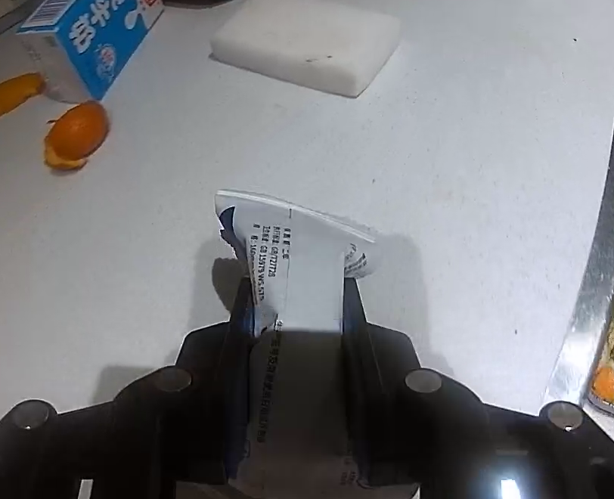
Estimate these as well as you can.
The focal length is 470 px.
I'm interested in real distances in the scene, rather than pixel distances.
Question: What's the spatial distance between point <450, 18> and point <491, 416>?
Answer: Around 26.7 cm.

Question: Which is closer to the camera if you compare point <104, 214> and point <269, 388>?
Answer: Point <269, 388>.

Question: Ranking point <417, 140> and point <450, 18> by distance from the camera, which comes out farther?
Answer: Point <450, 18>.

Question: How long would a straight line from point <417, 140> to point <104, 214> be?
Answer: Around 16.3 cm.

